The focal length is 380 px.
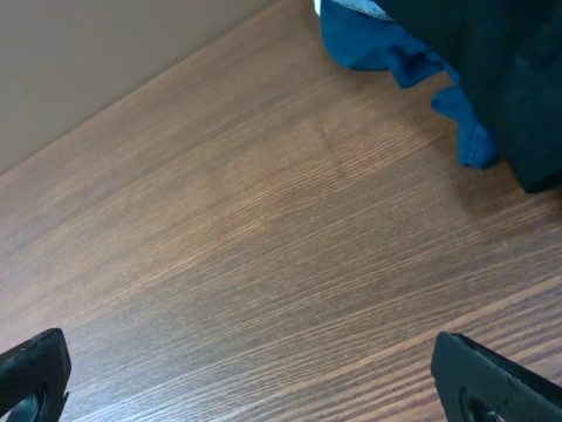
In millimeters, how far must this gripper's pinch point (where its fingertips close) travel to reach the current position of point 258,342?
152

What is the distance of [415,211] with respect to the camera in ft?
0.820

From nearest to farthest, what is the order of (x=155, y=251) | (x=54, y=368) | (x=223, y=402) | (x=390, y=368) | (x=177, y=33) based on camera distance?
(x=54, y=368), (x=390, y=368), (x=223, y=402), (x=155, y=251), (x=177, y=33)

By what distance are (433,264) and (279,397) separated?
0.117 metres

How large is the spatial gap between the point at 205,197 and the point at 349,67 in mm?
182

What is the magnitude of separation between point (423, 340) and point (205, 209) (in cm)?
20.7

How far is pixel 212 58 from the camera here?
520mm

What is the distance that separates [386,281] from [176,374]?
14.9 cm

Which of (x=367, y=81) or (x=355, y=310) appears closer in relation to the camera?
(x=355, y=310)

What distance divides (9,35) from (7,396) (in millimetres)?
573

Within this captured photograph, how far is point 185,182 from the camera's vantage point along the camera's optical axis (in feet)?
1.223

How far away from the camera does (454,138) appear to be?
272 millimetres

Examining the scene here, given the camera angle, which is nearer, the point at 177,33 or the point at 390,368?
the point at 390,368

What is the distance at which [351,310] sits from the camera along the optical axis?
0.747 feet

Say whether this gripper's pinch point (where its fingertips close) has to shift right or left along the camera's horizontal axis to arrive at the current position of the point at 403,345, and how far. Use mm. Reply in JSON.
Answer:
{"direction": "right", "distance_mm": 70}

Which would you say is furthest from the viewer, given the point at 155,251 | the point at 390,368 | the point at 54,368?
the point at 155,251

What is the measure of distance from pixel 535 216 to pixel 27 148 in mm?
673

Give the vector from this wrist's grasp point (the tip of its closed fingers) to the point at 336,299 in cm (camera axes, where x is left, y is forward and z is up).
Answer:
(-4.0, 14.1, -2.0)

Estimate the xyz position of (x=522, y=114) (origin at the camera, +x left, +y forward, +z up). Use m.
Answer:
(-0.124, 0.200, 0.050)

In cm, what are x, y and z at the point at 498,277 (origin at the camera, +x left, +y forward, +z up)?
(-11.5, 20.7, -3.5)

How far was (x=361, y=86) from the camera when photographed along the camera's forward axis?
0.350m

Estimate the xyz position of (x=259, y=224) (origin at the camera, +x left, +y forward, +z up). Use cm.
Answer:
(1.7, 29.9, -1.1)

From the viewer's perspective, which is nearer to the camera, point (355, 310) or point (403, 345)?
point (403, 345)

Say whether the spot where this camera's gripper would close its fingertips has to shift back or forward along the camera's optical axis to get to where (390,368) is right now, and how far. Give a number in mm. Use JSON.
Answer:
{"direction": "forward", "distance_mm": 106}

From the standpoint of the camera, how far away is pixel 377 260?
0.240 metres

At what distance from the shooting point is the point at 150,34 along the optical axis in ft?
1.733

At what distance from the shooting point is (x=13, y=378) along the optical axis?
70mm
